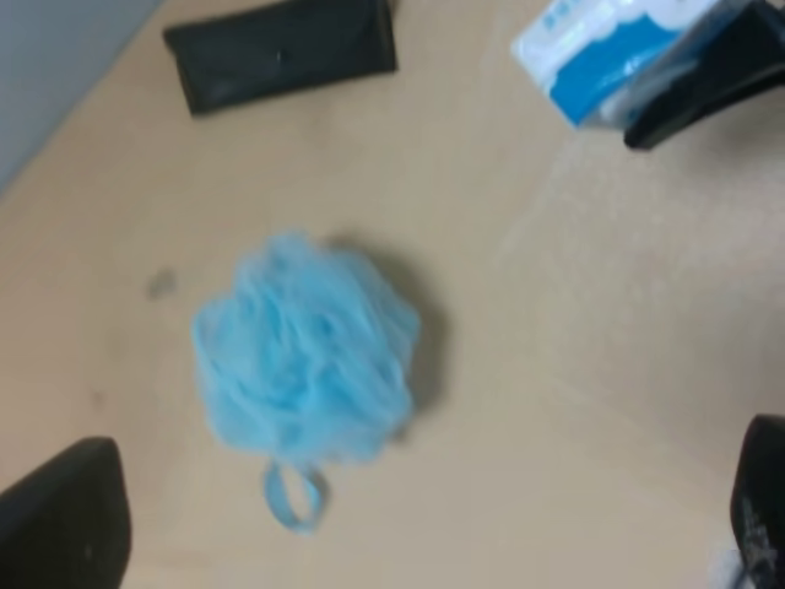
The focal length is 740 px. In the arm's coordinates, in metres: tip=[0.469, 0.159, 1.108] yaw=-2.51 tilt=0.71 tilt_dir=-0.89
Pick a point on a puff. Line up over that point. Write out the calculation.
Puff: at (308, 350)
Where the gripper would land: (426, 519)
Offset right in the picture ≈ -0.064 m
Offset up in the picture ≈ 0.087 m
Picture right, in the arm's axes = (cos(yaw), sin(yaw)) = (cos(-2.51), sin(-2.51)) = (-0.807, -0.590)
Picture up, in the arm's axes = (-sin(yaw), cos(yaw)) = (0.590, -0.807)
Move = offset right × picture right + offset up × picture up = -0.064 × (-0.807, -0.590) + 0.087 × (0.590, -0.807) = (0.103, -0.032) m
Goal = tip + move = (0.469, 0.159) + (0.103, -0.032) = (0.572, 0.127) m
Length of the move = √(0.103² + (-0.032)²) = 0.108 m
Lined up to begin with (within 0.02 m)? 0.108 ≥ 0.02, so no
